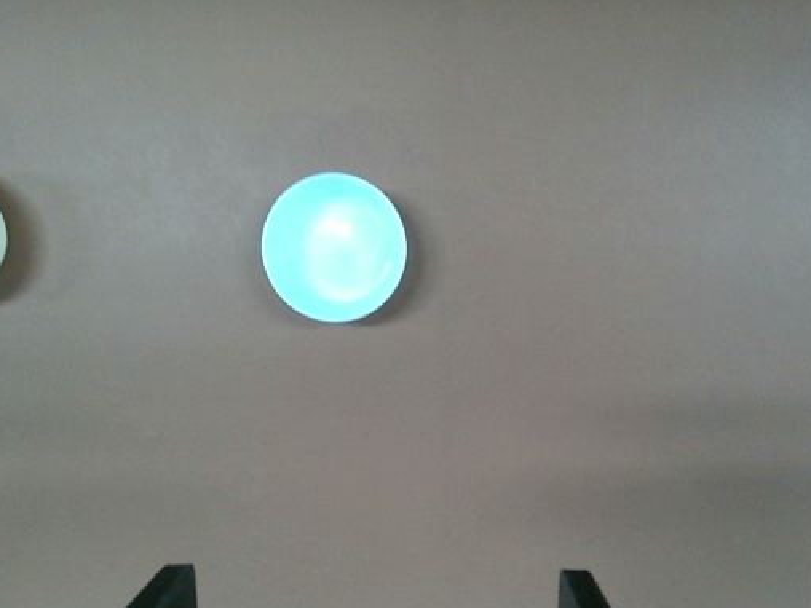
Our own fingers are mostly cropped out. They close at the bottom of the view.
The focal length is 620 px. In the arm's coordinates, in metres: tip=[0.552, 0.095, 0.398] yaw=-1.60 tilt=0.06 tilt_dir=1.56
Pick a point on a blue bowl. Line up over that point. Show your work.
Blue bowl: at (334, 248)
Going straight down, the gripper lands at: (436, 373)
Error right in the image ≈ -0.087 m
Error up in the image ≈ 0.111 m
Image right, in the arm's axes = (cos(yaw), sin(yaw)) = (cos(-1.60), sin(-1.60)) = (-0.029, -1.000)
Image up, in the arm's axes = (-sin(yaw), cos(yaw)) = (1.000, -0.029)
Move = error right × image right + error up × image up = -0.087 × (-0.029, -1.000) + 0.111 × (1.000, -0.029) = (0.114, 0.084) m
Goal = tip + move = (0.552, 0.095) + (0.114, 0.084) = (0.666, 0.179) m
Distance to move = √(0.114² + 0.084²) = 0.142 m
Already lined up (within 0.02 m)? 0.142 ≥ 0.02, so no
